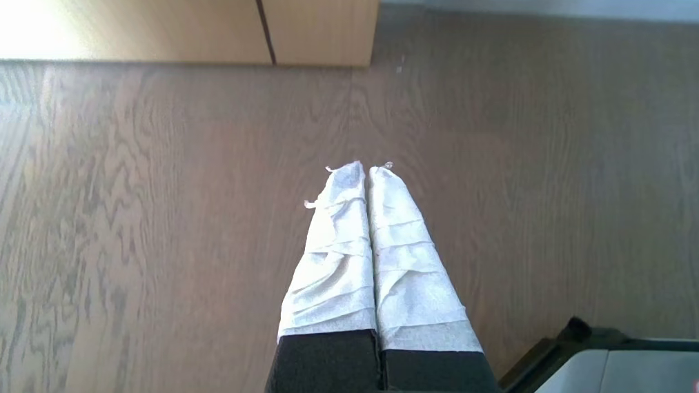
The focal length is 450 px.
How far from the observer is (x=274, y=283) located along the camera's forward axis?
680 millimetres

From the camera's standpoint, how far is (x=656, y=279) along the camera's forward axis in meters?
0.71

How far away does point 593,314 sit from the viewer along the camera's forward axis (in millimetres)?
692

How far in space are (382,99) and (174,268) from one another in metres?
0.43

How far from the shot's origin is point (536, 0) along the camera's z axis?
30.27 inches

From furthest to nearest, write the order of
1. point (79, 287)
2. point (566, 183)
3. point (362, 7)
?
point (566, 183), point (79, 287), point (362, 7)

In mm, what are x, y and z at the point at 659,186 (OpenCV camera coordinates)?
(486, -16, 739)

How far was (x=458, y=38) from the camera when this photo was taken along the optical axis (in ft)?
2.56

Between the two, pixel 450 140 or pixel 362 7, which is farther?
pixel 450 140

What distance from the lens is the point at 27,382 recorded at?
635 millimetres

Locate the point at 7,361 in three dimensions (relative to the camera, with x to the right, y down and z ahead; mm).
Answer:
(-517, 251, 639)

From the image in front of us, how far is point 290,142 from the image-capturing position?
72.7 centimetres

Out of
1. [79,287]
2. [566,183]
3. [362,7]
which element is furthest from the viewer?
[566,183]

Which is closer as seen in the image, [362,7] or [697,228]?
[362,7]

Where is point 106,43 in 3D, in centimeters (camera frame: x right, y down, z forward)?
(-37.7, -23.8, 67.2)

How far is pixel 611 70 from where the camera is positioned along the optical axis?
2.557ft

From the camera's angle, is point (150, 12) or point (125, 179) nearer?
point (150, 12)

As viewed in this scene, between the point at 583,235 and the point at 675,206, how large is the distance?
0.507ft

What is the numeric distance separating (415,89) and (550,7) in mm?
270

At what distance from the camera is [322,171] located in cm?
71.7

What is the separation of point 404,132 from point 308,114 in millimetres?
159

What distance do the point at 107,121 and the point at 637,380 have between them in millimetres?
782

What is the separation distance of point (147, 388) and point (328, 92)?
1.766 ft
